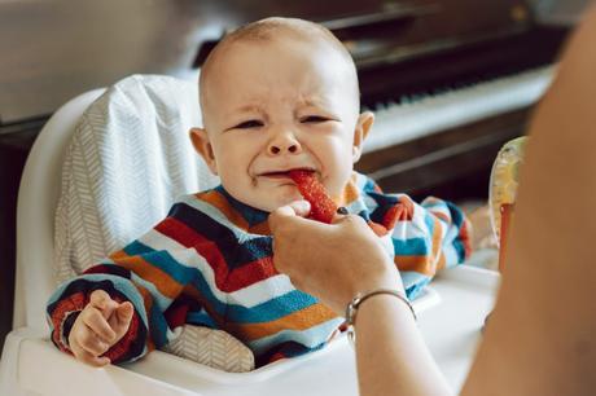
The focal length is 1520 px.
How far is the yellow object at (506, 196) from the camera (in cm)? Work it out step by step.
Endpoints: (518, 137), (497, 244)
True span: about 8.0 cm
Apparent span = sqrt((518 - 497)^2 + (244 - 137)^2) = 109 px
Distance from the camera = focal length * true span / apparent span = 1520 * 8.0 / 109 = 111.6 cm
